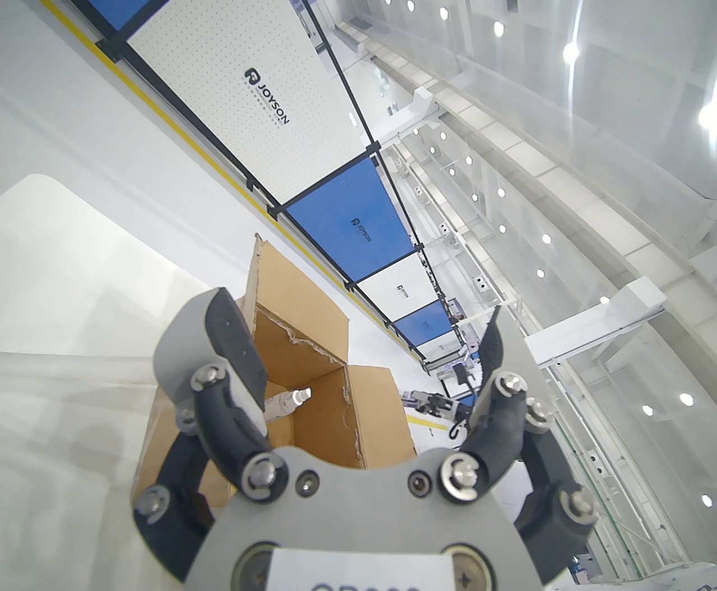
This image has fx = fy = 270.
Q1. distance point <512, 32> and point <359, 6>
a. 3.3 feet
b. 7.0 feet
c. 15.0 feet
A1. c. 15.0 feet

Q2. What is the distance between the camera and point <390, 312>?
a. 20.6 feet
b. 13.9 feet
A2. b. 13.9 feet

Q3. Compare the depth of point <655, 290> and point <359, 6>; which is closer to the camera?
a. point <359, 6>
b. point <655, 290>
A3. b. point <655, 290>

Q4. How far from the camera would you say point <529, 17> is?
a. 21.6 feet
b. 36.5 feet
c. 7.5 feet
d. 12.8 feet
A4. d. 12.8 feet

Q5. which is nearer, point <492, 240> or point <512, 32>
a. point <512, 32>
b. point <492, 240>
A5. a. point <512, 32>

Q6. Point <529, 17> is how far from point <451, 196>?
a. 18.8 feet
b. 12.7 feet
A6. b. 12.7 feet

